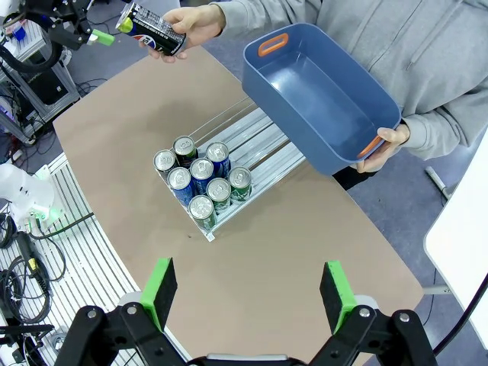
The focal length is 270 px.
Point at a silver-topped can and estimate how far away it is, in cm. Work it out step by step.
Position in the image: (219, 187)
Edges: (211, 198), (230, 189)
Size in pixels = √((230 - 211)² + (198 - 189)²) = 21 px
Real size ≈ 4.5 cm
Depth = focal length · real size / size in pixels = 270 · 4.5 / 21 = 57.9 cm
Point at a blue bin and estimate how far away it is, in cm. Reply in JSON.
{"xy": [324, 101], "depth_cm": 53.6}
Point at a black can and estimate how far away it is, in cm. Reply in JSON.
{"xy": [142, 24], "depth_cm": 34.6}
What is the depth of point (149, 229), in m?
0.686
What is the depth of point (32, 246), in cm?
76.6
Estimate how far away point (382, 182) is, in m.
1.732
